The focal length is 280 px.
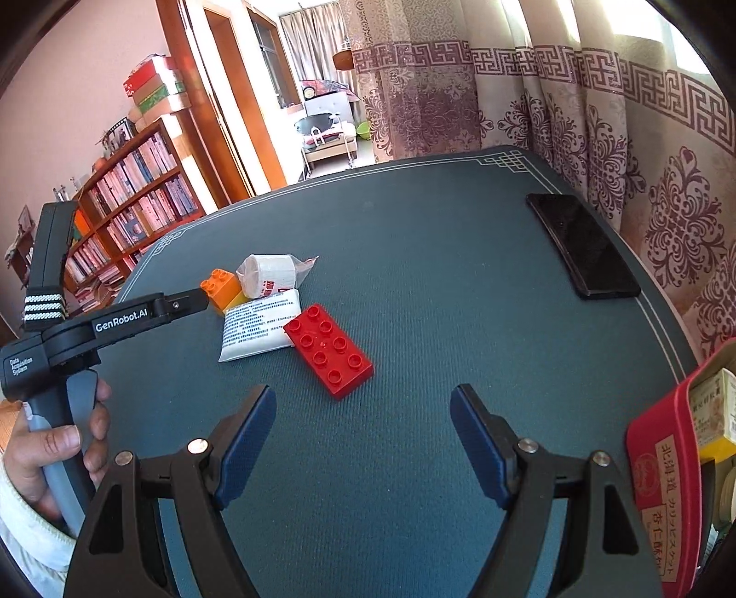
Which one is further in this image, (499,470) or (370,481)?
(370,481)

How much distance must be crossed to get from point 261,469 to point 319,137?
10.178ft

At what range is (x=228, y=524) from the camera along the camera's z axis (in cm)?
13.6

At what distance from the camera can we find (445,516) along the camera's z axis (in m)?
0.121

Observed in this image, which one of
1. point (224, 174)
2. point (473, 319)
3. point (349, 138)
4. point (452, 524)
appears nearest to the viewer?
point (452, 524)

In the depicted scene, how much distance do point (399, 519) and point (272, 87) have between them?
3.115 meters

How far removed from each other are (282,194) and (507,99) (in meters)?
0.417

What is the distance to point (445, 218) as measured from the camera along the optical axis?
11.41 inches

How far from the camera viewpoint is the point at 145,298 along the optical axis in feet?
0.424

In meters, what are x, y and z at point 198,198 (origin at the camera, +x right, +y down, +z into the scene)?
(-0.737, -0.525, 1.039)

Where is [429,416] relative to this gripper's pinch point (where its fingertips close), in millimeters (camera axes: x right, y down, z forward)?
(40, 26, 34)

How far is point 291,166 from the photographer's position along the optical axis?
2.490 meters

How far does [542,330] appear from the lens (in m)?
0.178

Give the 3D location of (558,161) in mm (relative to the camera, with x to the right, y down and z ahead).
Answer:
(279, -219, 289)

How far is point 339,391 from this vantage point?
0.563ft

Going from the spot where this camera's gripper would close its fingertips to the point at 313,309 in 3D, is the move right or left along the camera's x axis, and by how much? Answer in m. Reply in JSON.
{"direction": "left", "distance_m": 0.036}

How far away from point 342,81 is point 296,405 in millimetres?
4962

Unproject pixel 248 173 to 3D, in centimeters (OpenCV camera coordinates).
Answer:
(-59.0, -72.9, 124.7)

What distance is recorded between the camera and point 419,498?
132 millimetres

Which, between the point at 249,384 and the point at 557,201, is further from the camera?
the point at 557,201

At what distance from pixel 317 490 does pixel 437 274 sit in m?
0.192

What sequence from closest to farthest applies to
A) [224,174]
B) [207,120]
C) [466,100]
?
[466,100] < [207,120] < [224,174]

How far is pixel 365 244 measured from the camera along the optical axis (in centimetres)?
28.8

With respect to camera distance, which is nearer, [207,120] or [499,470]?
[499,470]

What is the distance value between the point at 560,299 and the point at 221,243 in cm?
42.9

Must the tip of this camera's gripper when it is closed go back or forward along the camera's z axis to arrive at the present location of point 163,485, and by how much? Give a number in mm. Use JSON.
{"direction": "back", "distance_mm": 73}

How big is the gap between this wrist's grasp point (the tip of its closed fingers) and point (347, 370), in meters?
0.048
